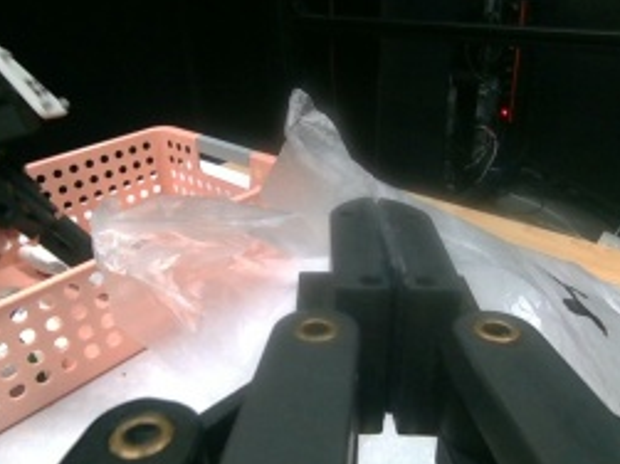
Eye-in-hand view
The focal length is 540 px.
**how far between the point at (230, 154) and the point at (440, 188)
(in feet) Return JSON.**
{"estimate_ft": 4.7}

**What's the camera's distance to the point at (213, 3) (feet)? Return JSON.**
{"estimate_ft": 4.7}

**I want to know how far the point at (230, 154) is from the camera. (in feet) Return JSON.**
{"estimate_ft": 1.6}

**What's the depth to the point at (440, 188) (feet)? Return JSON.**
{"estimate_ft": 5.9}

**How much is the distance from the point at (408, 104) to the point at (366, 3) (feet)? Return JSON.**
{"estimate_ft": 1.0}

**Is the point at (492, 322) nearer to the camera than the point at (366, 3), or the other way round? Return JSON.**
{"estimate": "point at (492, 322)"}

**Is the point at (351, 13) less than 3.6 ft from the camera? Return JSON.**
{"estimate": false}

**In the actual world, the point at (492, 322) is how far from the point at (213, 3) (feet)? Return JSON.**
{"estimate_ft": 5.0}

